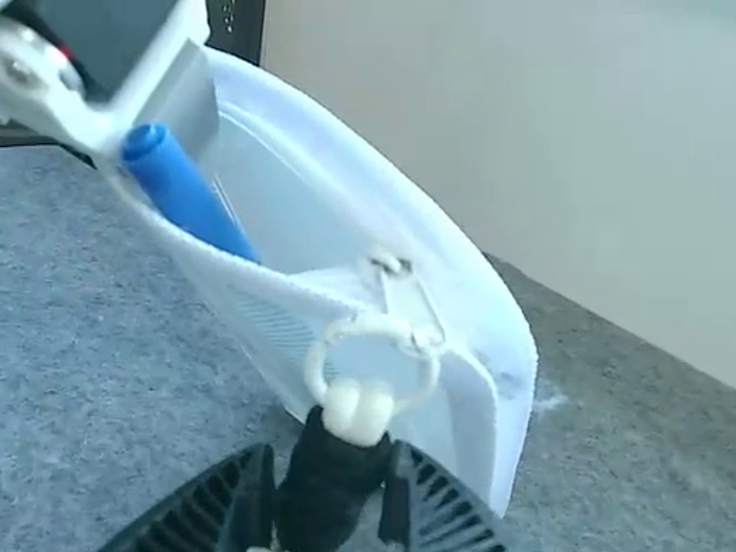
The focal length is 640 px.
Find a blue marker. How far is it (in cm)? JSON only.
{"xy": [153, 154], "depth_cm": 12.6}
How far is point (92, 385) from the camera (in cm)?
32.7
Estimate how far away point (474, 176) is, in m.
0.562
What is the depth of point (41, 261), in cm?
41.8
